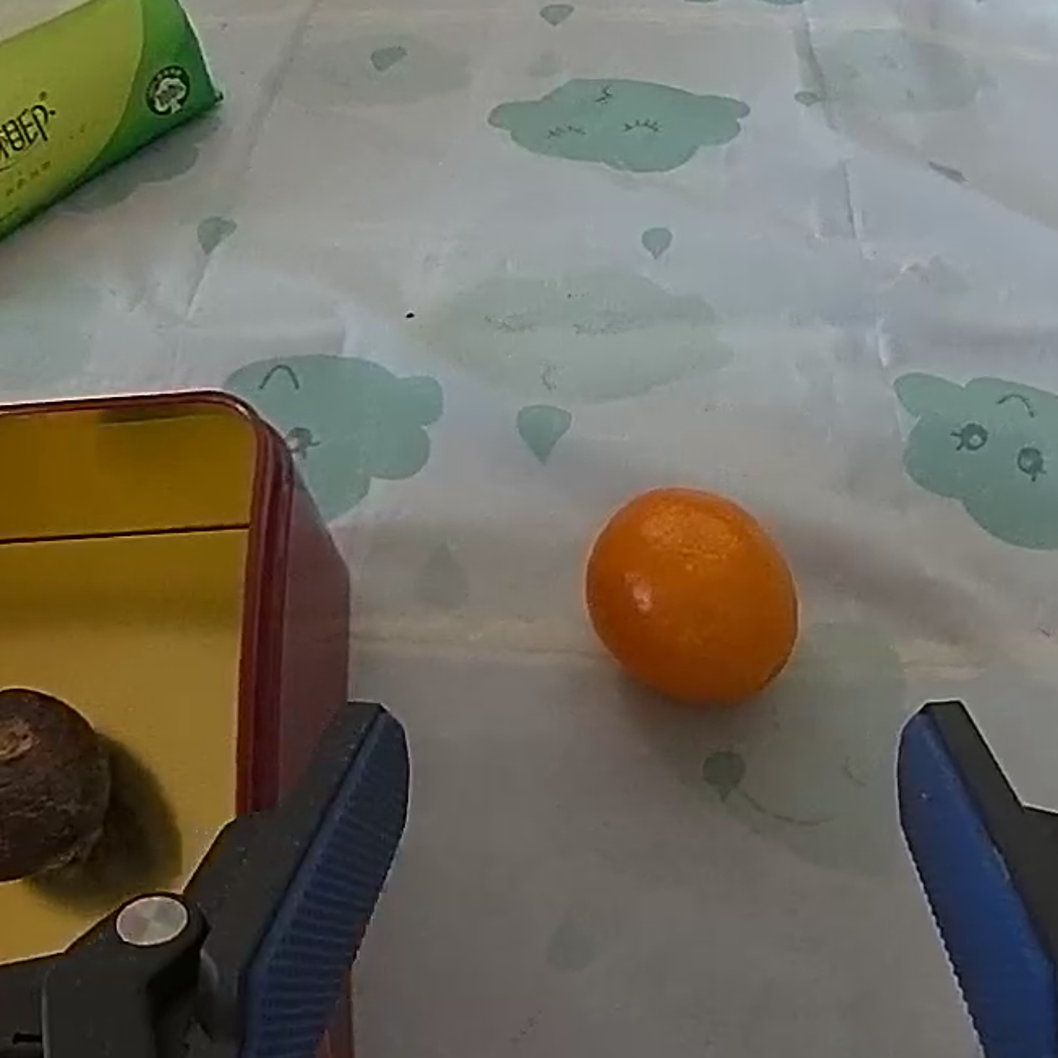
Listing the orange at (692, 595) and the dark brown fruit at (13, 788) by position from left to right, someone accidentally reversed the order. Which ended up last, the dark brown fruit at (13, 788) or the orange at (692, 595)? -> the dark brown fruit
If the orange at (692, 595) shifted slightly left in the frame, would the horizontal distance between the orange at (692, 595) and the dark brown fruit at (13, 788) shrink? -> yes
